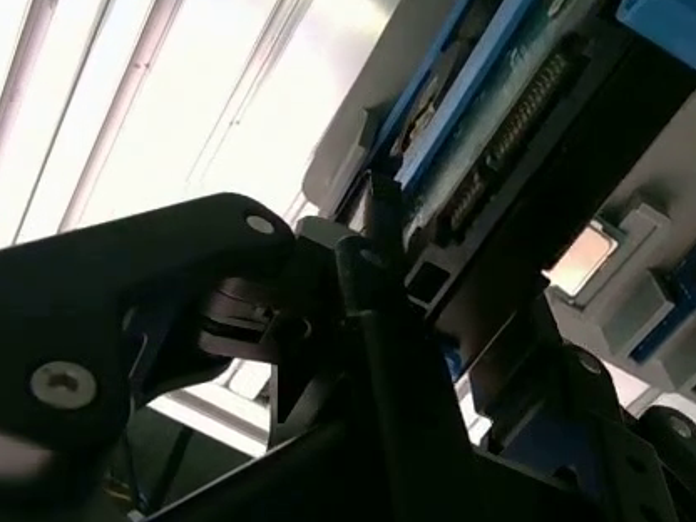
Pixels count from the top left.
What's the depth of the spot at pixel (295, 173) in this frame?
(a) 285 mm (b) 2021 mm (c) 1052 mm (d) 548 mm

(a) 285 mm

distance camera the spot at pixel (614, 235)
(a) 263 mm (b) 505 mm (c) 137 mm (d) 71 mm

(a) 263 mm

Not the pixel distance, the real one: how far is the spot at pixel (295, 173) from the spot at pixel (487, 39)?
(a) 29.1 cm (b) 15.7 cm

(b) 15.7 cm

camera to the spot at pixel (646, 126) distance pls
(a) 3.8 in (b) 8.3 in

(a) 3.8 in

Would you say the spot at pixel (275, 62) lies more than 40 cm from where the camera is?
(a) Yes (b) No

(b) No

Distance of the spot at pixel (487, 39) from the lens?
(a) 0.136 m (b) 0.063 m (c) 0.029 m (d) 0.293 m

(a) 0.136 m

